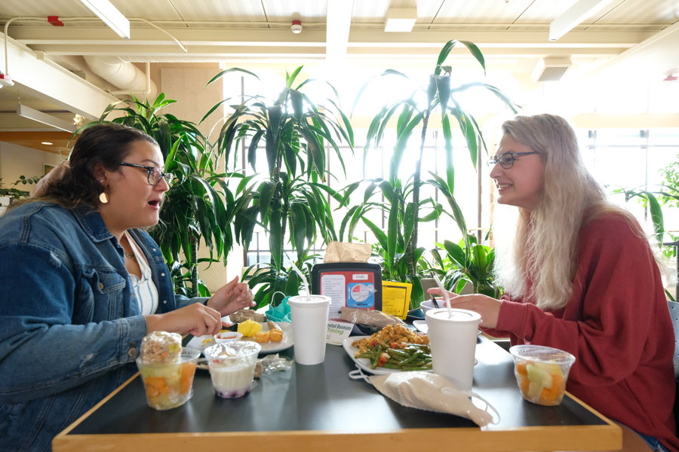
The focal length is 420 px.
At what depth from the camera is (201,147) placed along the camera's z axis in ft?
9.59

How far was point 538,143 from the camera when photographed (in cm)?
157

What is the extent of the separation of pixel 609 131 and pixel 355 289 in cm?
971

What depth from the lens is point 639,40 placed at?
484 centimetres

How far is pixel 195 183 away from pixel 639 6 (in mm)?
4725

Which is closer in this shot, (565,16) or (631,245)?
(631,245)

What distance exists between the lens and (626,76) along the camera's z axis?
17.7 feet

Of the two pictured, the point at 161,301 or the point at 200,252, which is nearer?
the point at 161,301

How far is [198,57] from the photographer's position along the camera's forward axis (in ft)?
16.5

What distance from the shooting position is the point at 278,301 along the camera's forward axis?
2252 millimetres

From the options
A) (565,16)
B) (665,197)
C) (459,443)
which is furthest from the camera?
(665,197)

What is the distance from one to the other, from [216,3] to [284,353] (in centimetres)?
406

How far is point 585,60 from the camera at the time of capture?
18.9 feet

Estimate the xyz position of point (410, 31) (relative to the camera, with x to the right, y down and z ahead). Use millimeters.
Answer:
(769, -2127, 4617)

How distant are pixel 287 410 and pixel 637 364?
37.1 inches

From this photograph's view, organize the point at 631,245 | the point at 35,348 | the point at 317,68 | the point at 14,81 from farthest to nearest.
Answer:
the point at 317,68 > the point at 14,81 > the point at 631,245 > the point at 35,348

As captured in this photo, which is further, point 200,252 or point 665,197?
point 200,252

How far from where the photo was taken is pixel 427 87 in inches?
81.0

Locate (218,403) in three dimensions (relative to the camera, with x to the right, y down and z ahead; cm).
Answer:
(-26, 38, 91)

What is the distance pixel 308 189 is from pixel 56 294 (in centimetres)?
151

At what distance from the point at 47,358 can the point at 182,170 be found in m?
1.75

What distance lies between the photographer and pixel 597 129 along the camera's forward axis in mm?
8078

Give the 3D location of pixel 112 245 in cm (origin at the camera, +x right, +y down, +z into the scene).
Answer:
(-73, 6, 136)
